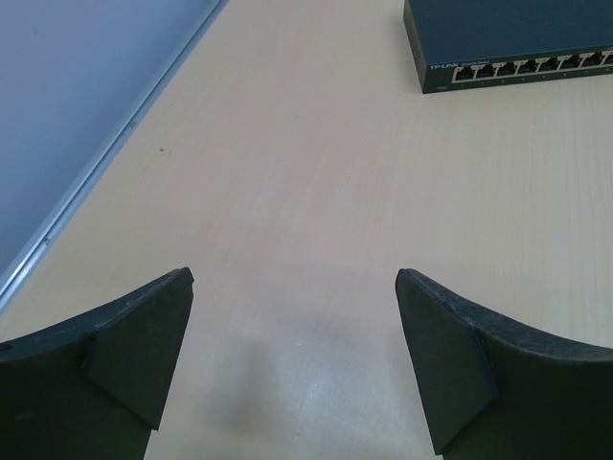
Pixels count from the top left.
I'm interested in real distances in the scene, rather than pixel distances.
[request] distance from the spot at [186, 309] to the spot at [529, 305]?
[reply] Roughly 6.6 inches.
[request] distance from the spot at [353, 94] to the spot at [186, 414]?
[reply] Roughly 9.4 inches.
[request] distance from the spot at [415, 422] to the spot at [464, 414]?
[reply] Roughly 3.9 inches.
